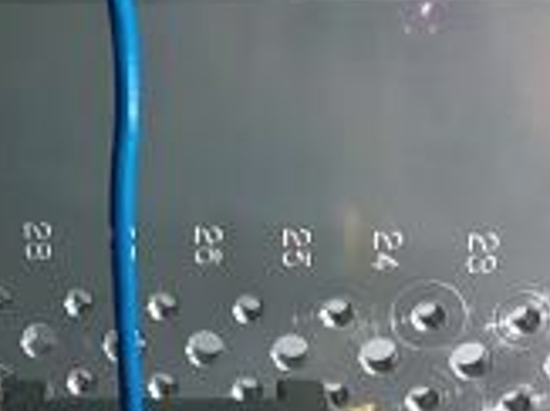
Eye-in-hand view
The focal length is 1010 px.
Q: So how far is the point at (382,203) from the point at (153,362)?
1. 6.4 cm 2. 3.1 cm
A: 1.
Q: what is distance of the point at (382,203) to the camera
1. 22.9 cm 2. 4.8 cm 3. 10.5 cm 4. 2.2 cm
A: 1.
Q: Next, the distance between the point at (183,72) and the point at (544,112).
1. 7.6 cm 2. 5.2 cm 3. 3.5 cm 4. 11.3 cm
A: 1.
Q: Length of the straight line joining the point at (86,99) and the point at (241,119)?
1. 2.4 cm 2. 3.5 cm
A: 2.
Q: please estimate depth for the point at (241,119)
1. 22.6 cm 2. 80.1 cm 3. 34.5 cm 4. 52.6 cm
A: 1.
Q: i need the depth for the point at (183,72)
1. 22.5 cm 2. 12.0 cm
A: 1.
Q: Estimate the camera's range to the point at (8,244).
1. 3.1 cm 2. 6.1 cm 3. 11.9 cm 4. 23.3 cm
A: 4.
